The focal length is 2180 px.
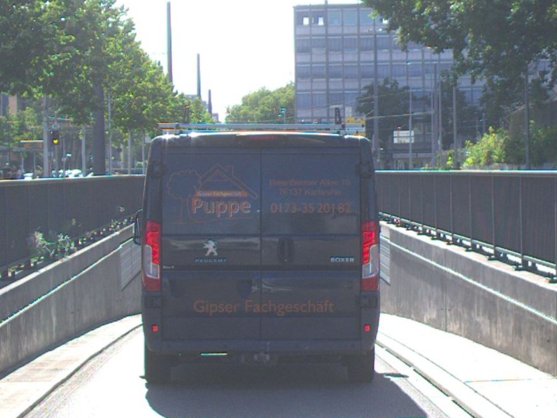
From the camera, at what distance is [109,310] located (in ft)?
103

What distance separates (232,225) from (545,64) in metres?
51.6

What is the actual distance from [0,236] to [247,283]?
11.8ft

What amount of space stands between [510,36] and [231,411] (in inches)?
2097

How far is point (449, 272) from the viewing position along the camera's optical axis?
30840 mm

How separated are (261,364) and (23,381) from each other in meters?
2.55

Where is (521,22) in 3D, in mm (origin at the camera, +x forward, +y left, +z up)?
(68768, -7679, 5839)

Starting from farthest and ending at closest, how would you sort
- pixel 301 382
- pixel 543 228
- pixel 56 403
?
pixel 543 228, pixel 301 382, pixel 56 403

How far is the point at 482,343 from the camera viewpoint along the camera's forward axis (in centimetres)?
2539

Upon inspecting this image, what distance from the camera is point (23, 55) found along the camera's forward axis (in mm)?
33360

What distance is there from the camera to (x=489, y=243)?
2749 centimetres

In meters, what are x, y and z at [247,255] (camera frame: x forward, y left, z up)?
(17.84, 0.25, -0.38)

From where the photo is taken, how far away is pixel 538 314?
21.1 meters

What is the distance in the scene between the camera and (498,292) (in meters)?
24.5

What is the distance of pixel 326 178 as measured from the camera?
58.8ft

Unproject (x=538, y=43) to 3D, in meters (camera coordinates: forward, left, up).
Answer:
(68.92, -8.22, 5.19)

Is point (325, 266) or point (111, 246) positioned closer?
point (325, 266)

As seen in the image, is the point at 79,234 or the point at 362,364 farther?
the point at 79,234

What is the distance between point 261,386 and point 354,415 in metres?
3.09

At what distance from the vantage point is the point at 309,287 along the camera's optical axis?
58.4ft

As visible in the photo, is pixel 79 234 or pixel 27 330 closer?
pixel 27 330

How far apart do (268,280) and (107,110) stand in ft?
118

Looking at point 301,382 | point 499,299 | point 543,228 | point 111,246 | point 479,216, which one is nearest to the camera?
point 301,382
